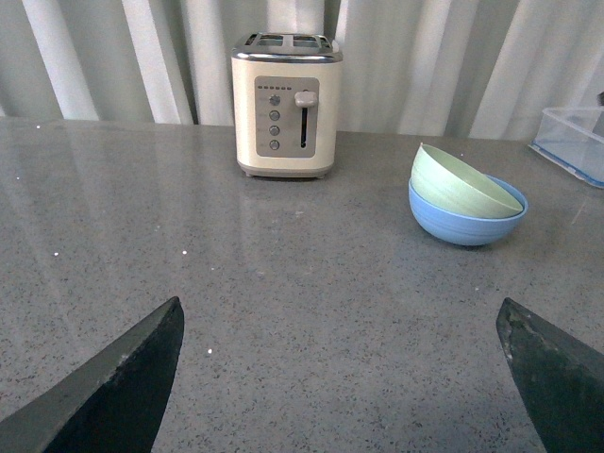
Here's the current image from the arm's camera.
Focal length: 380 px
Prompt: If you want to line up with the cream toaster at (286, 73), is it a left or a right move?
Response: Pretty sure it's left.

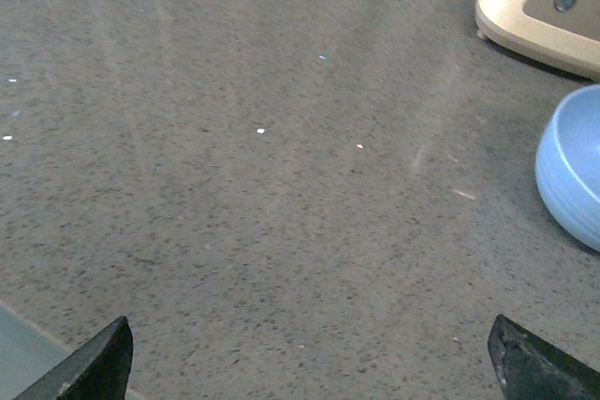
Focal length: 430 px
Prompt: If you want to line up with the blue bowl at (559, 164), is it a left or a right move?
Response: Pretty sure it's right.

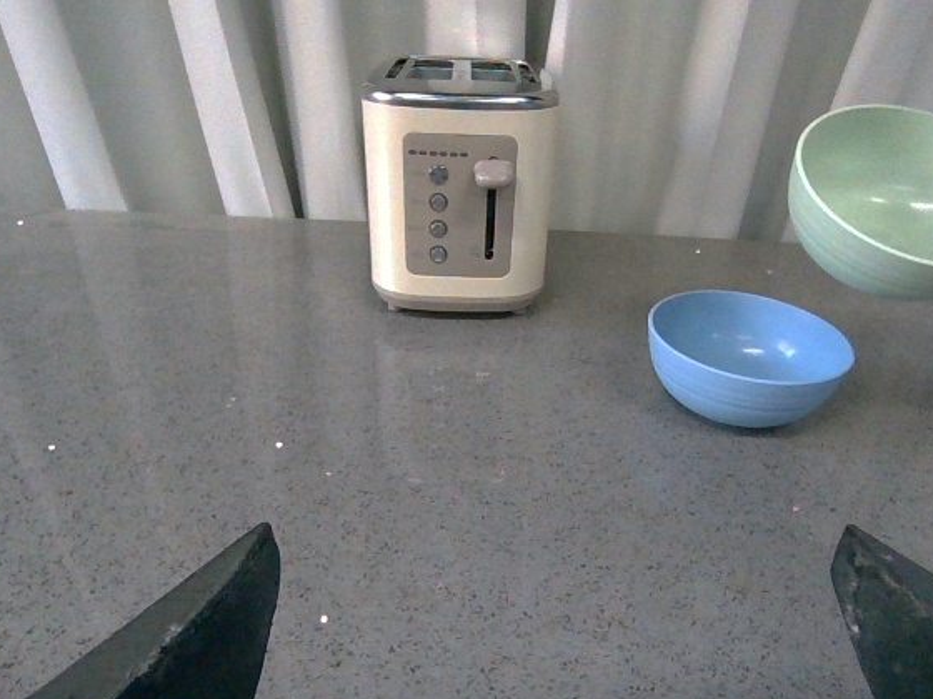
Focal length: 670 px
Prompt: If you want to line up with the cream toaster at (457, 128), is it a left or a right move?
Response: Pretty sure it's left.

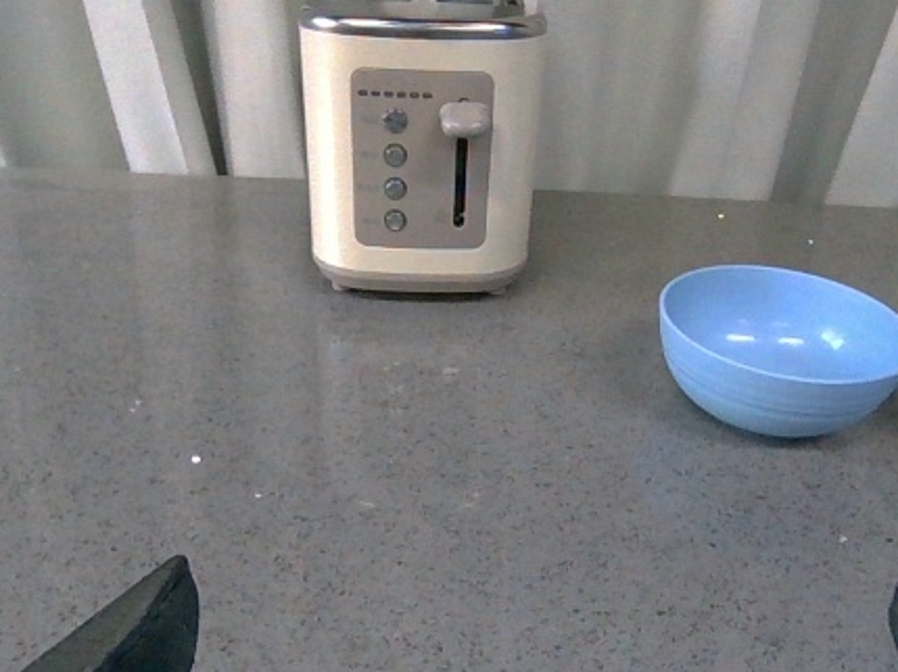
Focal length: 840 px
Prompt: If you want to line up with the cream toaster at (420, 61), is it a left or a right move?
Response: Pretty sure it's left.

